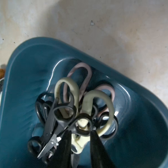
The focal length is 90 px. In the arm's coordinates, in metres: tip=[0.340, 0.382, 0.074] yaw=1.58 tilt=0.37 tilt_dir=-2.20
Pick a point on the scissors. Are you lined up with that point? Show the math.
Scissors: pixel (48, 126)
Where the gripper would land: (82, 123)
Offset right in the picture ≈ -0.051 m
Offset up in the picture ≈ -0.019 m
Picture right, in the arm's axes = (cos(yaw), sin(yaw)) = (cos(1.58), sin(1.58)) = (-0.009, 1.000)
Picture up, in the arm's axes = (-sin(yaw), cos(yaw)) = (-1.000, -0.009)
Move = offset right * picture right + offset up * picture up = -0.051 * (-0.009, 1.000) + (-0.019) * (-1.000, -0.009) = (0.019, -0.051) m
Goal = tip + move = (0.340, 0.382) + (0.019, -0.051) = (0.359, 0.331) m
Distance to move = sqrt(0.019^2 + (-0.051)^2) = 0.054 m
Lined up (within 0.02 m)? 0.054 >= 0.02, so no
